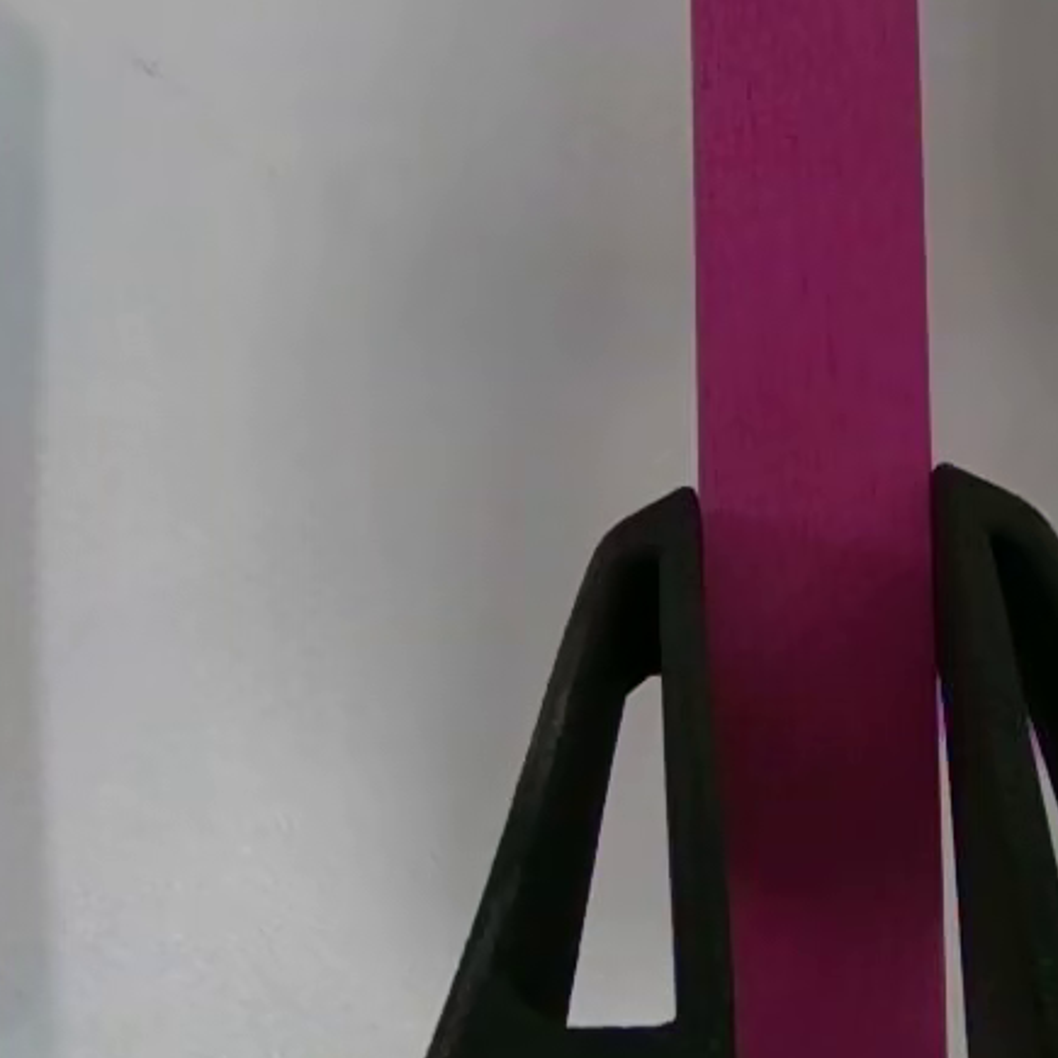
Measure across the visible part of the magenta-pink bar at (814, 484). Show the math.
Actual size ≈ 1.9 cm
Edges: (696, 488), (930, 481)
Apparent size = √((930 - 696)² + (488 - 481)²) = 234 px
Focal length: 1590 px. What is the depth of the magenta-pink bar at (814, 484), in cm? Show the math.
Distance from the camera = focal length × actual size / apparent size = 1590 × 1.9 / 234 = 12.9 cm
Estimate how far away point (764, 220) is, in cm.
12.8
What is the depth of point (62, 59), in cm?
16.4
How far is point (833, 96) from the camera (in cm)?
12.7
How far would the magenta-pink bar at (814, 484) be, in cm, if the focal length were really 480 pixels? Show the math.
Distance from the camera = focal length × actual size / apparent size = 480 × 1.9 / 234 = 3.9 cm
